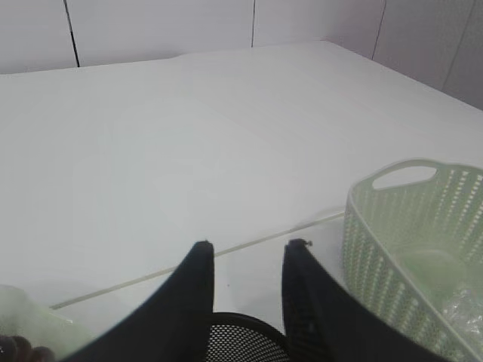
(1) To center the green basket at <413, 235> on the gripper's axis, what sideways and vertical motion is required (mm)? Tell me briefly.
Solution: It's 161 mm right and 116 mm down.
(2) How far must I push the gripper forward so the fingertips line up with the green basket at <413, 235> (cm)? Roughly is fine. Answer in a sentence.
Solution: In the pointing direction, the distance still to close between the jaws and the green basket at <413, 235> is 21 cm.
